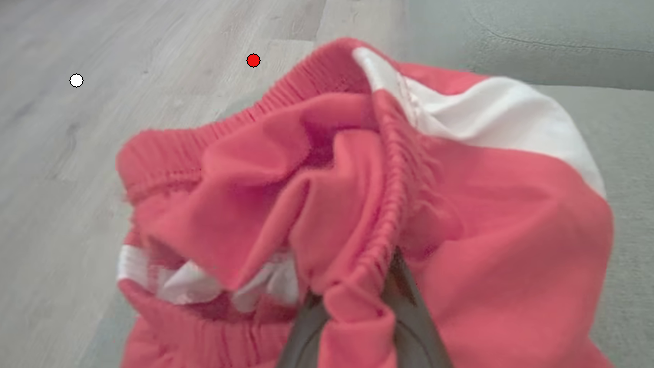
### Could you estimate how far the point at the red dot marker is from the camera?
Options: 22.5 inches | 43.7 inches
43.7 inches

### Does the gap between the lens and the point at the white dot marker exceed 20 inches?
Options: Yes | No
Yes

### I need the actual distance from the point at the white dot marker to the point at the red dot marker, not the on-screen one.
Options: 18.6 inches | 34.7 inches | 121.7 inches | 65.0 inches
18.6 inches

